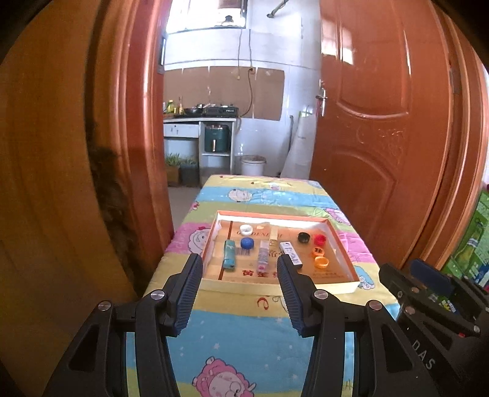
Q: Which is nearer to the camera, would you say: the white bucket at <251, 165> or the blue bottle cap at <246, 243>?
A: The blue bottle cap
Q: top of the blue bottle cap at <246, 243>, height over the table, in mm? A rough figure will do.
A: 16 mm
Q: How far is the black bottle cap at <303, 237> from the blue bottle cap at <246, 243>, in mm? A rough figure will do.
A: 140 mm
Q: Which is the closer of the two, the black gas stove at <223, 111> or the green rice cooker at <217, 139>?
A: The black gas stove
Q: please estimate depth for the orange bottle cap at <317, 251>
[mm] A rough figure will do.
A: 386 mm
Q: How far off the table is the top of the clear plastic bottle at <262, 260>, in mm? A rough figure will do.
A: 28 mm
